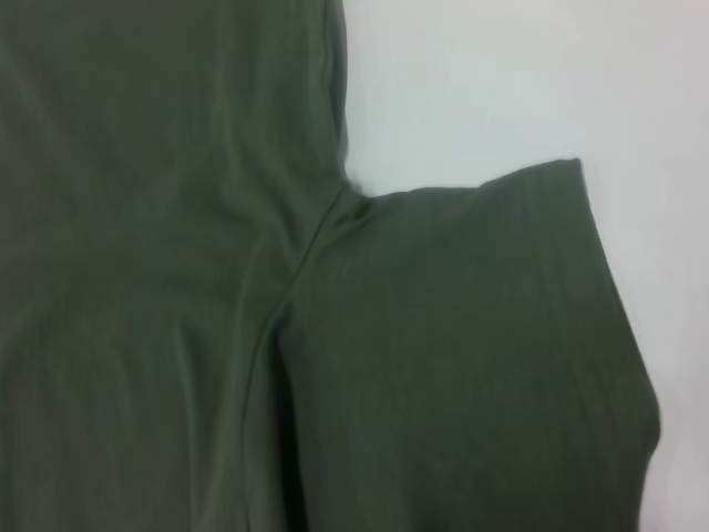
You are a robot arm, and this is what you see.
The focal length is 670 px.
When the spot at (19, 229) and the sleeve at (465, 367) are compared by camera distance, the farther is the spot at (19, 229).
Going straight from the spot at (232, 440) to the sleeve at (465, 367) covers 0.091 m.
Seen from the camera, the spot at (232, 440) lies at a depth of 0.250 m.
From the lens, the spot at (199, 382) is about 0.264 m away.
